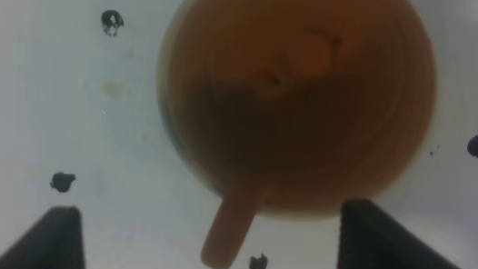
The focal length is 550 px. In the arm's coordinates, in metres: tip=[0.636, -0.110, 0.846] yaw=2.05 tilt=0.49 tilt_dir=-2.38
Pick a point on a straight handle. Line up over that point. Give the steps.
Straight handle: pixel (229, 232)
Spot straight below the gripper: (224, 201)
Gap right in the image ≈ 0.002 m
Gap up in the image ≈ -0.009 m
Image right, in the arm's axes = (cos(yaw), sin(yaw)) = (cos(2.05), sin(2.05)) = (-0.461, 0.887)
Image up, in the arm's axes = (-sin(yaw), cos(yaw)) = (-0.887, -0.461)
Move = gap right × image right + gap up × image up = 0.002 × (-0.461, 0.887) + (-0.009) × (-0.887, -0.461) = (0.007, 0.006) m
New position = tip + move = (0.636, -0.110) + (0.007, 0.006) = (0.643, -0.104) m
Distance to move = √(0.007² + 0.006²) = 0.009 m
Already lined up (within 0.02 m)? 0.009 < 0.02, so yes
